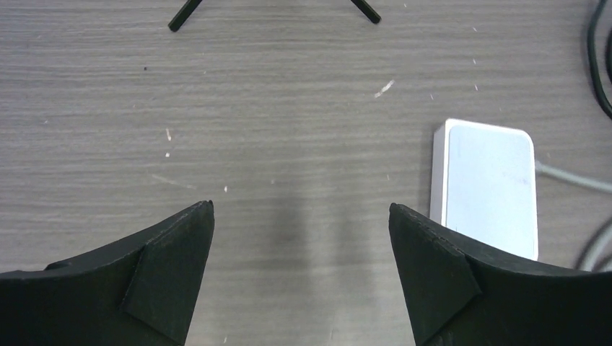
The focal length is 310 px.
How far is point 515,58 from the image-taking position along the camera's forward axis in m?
0.287

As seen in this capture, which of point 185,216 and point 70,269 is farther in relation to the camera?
point 185,216

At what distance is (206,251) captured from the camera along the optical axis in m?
0.141

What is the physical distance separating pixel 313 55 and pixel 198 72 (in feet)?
0.336

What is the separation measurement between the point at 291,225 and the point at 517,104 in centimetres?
22.5

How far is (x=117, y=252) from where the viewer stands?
87 millimetres

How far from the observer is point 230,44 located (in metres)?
0.279

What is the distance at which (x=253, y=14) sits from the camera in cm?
28.8

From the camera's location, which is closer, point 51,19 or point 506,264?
point 506,264

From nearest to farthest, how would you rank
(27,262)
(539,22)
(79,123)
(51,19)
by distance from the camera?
(27,262) → (79,123) → (51,19) → (539,22)

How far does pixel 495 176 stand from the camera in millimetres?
230

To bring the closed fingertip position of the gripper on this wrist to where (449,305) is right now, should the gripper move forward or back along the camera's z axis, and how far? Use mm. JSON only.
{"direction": "back", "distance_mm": 60}

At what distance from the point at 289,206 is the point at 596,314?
201 mm

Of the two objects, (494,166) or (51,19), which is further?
(51,19)

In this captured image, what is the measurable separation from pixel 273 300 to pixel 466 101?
23.1 cm

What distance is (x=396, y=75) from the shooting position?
0.276m

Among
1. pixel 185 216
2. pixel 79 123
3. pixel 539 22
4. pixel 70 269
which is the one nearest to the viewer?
pixel 70 269

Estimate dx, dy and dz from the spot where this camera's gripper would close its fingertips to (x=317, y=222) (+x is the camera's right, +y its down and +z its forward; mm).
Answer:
(12, 18, 89)

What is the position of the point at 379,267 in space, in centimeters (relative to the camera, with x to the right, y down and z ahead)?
(5.4, 6.9, 23.0)

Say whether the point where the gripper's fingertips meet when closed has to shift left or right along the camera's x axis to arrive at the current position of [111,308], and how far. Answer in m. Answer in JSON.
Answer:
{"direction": "left", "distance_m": 0.043}

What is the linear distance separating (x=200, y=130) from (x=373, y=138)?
0.142 metres

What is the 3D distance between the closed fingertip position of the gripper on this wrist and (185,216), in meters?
0.052

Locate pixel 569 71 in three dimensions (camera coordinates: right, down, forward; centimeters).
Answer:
(24.3, -9.6, 28.5)

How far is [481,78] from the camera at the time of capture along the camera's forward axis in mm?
279

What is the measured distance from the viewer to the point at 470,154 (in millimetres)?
234

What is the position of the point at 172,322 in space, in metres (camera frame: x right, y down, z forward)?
(-0.045, 0.050, 0.105)

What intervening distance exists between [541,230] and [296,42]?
10.09 inches
